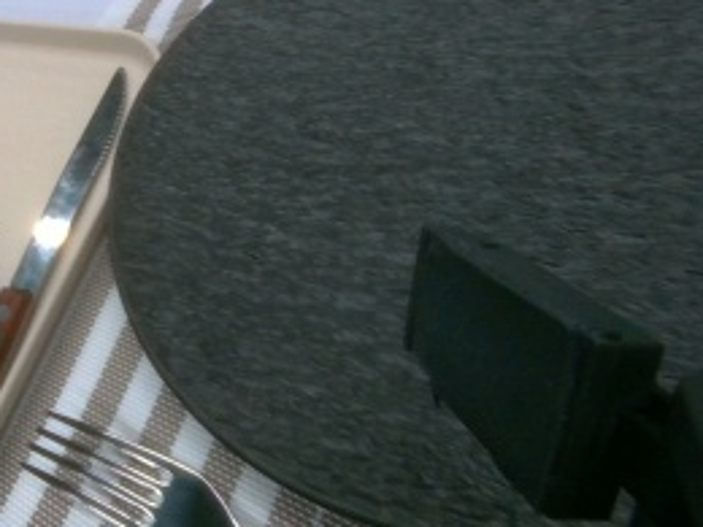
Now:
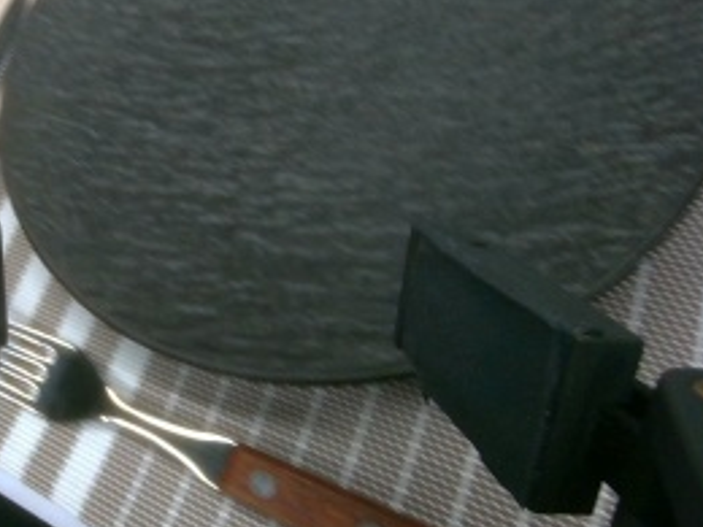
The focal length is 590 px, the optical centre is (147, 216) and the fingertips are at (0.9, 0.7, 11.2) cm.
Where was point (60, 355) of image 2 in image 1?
[178, 479]
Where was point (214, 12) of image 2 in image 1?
[332, 105]
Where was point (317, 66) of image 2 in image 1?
[454, 167]
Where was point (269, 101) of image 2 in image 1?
[401, 204]
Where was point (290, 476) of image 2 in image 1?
out of view
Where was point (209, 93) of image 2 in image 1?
[333, 193]
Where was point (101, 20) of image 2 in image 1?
[210, 112]
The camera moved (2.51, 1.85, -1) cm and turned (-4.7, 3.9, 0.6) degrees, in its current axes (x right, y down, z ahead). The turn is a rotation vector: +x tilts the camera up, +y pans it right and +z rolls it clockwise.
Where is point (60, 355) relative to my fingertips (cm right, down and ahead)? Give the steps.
In image 1: (178, 479)
Lens distortion: small
Corrected for the turn = (178, 479) rotated by (4.7, -3.9, -0.6) degrees = (140, 422)
Shift in x = 140 − 60 = 80 px
Pixels from centre = 140 − 147 = -7 px
Depth = (focal length × move right − pixels from centre × move ahead) / shift = (590 × 2.51 − (-7) × (-1)) / 80 = (1480.9 − 7) / 80 = 1473.9 / 80 = 18.4 cm
Right of the camera = (x − centre x) × depth / focal length = (60 − 147) × 18.4 / 590 = -2.7 cm
Down from the camera = (y − centre y) × depth / focal length = (355 − 216) × 18.4 / 590 = 4.3 cm
Offset = (right, down, depth) − fingertips = (-2.7, 4.3, 18.4) − (0.9, 0.7, 11.2) = (-3.6, 3.6, 7.2) cm
Between the fingers? no
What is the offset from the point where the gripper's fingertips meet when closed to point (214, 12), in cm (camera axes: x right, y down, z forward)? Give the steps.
In image 1: (332, 105)
Lens distortion: small
Corrected for the turn = (332, 105) rotated by (4.7, -3.9, -0.6) degrees = (290, 55)
Shift in x = 290 − 214 = 76 px
Pixels from centre = 290 − 147 = 143 px
Depth = (focal length × move right − pixels from centre × move ahead) / shift = (590 × 2.51 − 143 × (-1)) / 76 = (1480.9 − (-143)) / 76 = 1623.9 / 76 = 21.4 cm
Right of the camera = (x − centre x) × depth / focal length = (214 − 147) × 21.4 / 590 = 2.4 cm
Down from the camera = (y − centre y) × depth / focal length = (12 − 216) × 21.4 / 590 = -7.4 cm
Offset = (right, down, depth) − fingertips = (2.4, -7.4, 21.4) − (0.9, 0.7, 11.2) = (1.5, -8.1, 10.2) cm
Between the fingers? no
